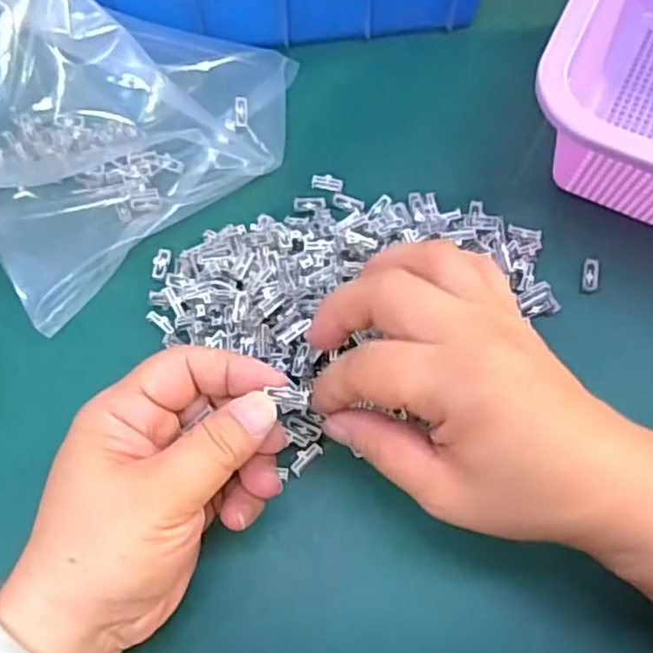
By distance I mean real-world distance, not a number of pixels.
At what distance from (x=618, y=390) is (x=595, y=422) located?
10.6 centimetres

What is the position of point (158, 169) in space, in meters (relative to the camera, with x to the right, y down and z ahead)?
(-0.092, -0.082, 0.356)

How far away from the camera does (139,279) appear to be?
33.6 cm

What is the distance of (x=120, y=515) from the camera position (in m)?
0.20

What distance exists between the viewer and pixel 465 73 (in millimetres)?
398

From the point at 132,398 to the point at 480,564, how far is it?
0.540ft

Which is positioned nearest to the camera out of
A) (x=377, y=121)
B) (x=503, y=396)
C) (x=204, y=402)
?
(x=503, y=396)

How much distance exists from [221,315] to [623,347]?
7.66 inches

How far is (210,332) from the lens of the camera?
0.31m

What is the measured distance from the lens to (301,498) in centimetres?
29.4

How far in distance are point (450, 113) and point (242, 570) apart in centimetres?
27.0

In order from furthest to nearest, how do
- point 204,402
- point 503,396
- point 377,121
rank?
point 377,121 → point 204,402 → point 503,396

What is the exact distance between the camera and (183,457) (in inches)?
8.47

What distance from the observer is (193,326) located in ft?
1.03

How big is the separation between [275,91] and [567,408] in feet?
0.81

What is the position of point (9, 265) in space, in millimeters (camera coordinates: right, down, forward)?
(-161, -29, 327)

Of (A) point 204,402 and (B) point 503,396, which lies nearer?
(B) point 503,396

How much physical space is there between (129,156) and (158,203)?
0.03 m

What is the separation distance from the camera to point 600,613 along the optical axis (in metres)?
0.28

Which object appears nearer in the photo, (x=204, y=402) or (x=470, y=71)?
(x=204, y=402)

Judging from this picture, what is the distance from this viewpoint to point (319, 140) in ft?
1.22

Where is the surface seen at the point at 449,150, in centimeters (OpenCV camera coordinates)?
(6.5, -9.4, 37.7)
